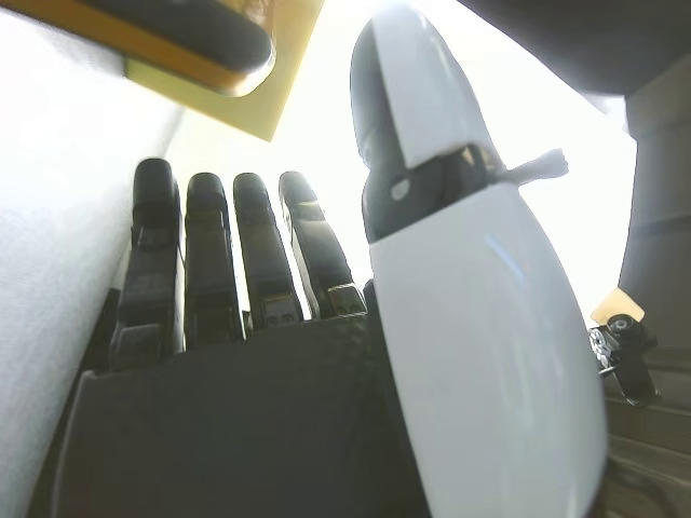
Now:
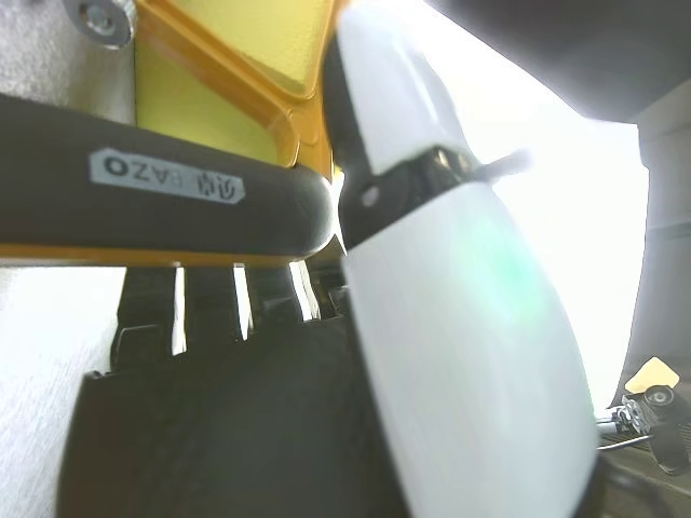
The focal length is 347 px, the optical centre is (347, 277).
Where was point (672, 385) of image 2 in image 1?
[636, 318]
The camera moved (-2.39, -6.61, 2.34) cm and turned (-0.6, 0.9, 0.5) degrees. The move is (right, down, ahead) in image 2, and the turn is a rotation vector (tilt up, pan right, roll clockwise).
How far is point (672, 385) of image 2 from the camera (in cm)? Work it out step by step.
Same point in image 1: (636, 318)
Lens distortion: too large to triangulate
Depth ≈ 29.0 cm
